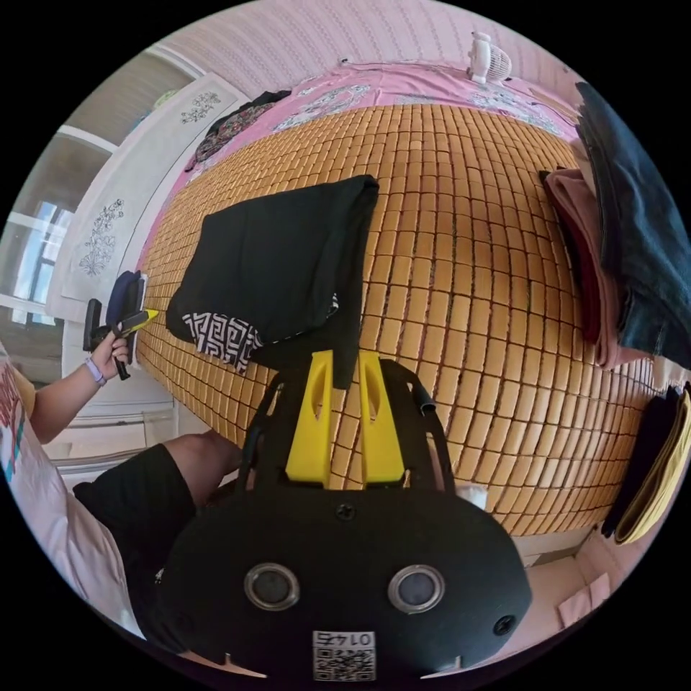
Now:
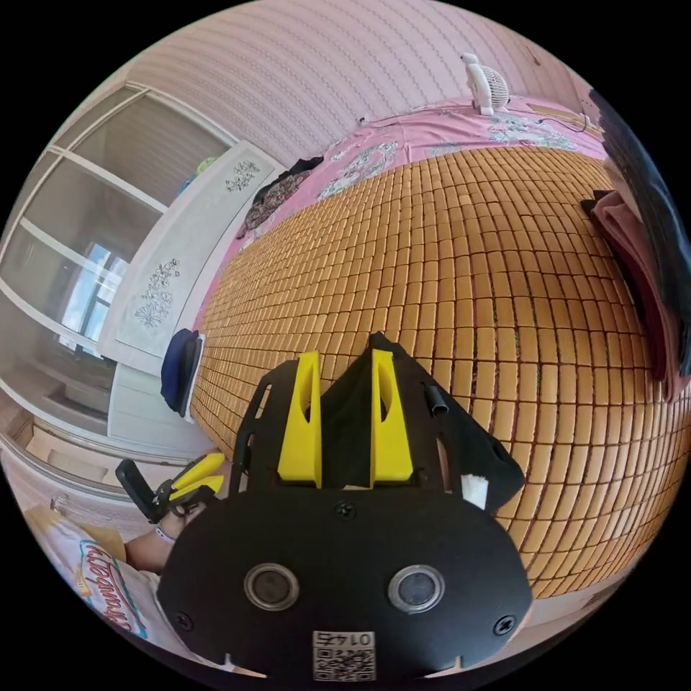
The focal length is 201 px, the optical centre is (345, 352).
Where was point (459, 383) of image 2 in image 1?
[373, 305]
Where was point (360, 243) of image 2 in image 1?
[304, 175]
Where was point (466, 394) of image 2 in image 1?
[378, 316]
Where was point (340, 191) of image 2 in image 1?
[297, 124]
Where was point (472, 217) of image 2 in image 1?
[417, 160]
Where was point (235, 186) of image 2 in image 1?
[191, 118]
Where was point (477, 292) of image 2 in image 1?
[403, 226]
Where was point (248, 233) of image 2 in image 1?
[197, 165]
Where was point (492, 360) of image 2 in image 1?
[406, 287]
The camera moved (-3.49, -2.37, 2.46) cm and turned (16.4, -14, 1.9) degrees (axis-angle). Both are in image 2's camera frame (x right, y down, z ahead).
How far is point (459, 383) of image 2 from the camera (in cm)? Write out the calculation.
Same point in image 1: (373, 305)
Lens distortion: too large to triangulate
Depth by eye ≈ 19.0 cm
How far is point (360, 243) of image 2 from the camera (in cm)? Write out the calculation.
Same point in image 1: (304, 175)
Lens distortion: too large to triangulate
Depth by eye ≈ 36.5 cm
